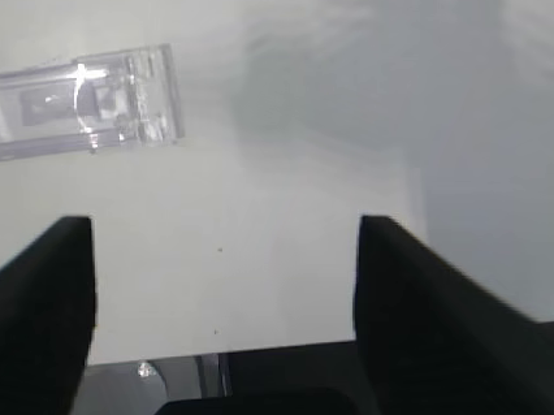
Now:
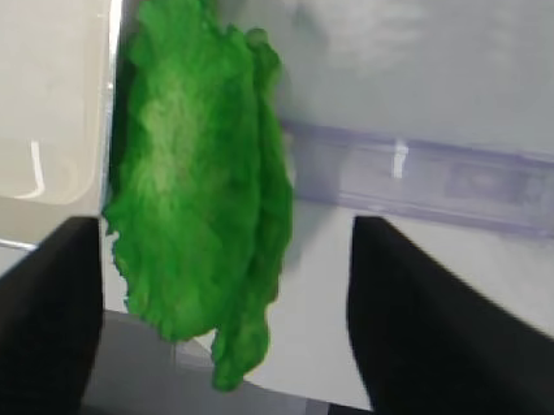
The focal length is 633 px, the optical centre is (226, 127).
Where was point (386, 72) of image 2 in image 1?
out of view
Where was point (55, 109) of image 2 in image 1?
out of view
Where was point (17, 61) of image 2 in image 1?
out of view
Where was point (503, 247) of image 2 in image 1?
[101, 162]
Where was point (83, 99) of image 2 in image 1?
out of view
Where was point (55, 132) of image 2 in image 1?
out of view
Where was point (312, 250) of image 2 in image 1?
out of view
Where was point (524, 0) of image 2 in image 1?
out of view
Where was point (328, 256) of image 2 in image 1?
out of view
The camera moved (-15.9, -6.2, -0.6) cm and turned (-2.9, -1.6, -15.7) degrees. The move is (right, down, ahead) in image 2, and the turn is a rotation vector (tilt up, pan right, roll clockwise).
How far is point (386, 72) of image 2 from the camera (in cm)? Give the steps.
In image 1: out of view, so can't triangulate
Depth ≈ 25.2 cm
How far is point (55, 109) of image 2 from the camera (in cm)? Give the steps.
In image 1: out of view, so can't triangulate
Depth ≈ 27.1 cm
